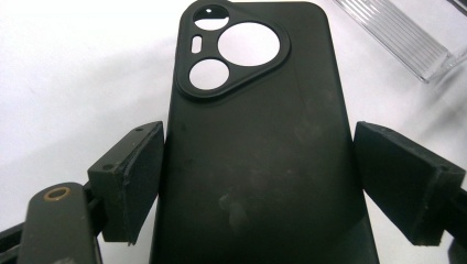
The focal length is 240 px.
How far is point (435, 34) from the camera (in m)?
0.33
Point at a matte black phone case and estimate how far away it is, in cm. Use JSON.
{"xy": [261, 204], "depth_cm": 7.8}
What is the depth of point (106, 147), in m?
0.16
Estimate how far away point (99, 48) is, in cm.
19.1
